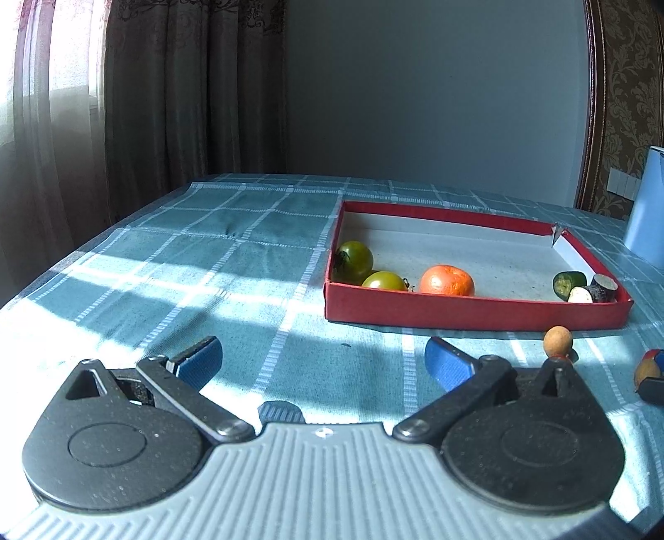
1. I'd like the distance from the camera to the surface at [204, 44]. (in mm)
714 millimeters
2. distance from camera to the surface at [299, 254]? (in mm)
317 millimeters
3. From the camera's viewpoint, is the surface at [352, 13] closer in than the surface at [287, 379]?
Nope
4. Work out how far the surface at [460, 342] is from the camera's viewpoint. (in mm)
205 millimeters
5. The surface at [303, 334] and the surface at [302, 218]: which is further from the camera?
The surface at [302, 218]
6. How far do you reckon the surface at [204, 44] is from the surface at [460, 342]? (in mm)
995 millimeters
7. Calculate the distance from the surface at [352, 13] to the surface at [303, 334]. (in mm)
1272 millimeters
